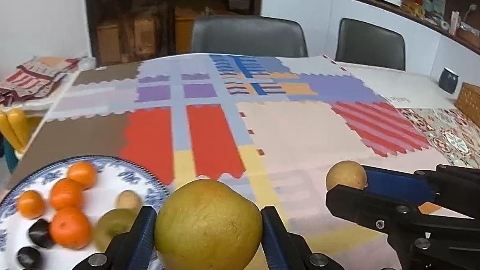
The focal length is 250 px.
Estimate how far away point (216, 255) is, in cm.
9.6
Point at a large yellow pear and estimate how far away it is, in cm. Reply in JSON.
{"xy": [209, 230], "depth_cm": 9.7}
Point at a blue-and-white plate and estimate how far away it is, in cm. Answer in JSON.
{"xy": [7, 236], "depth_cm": 19.4}
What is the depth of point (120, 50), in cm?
121.4
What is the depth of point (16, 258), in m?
0.165
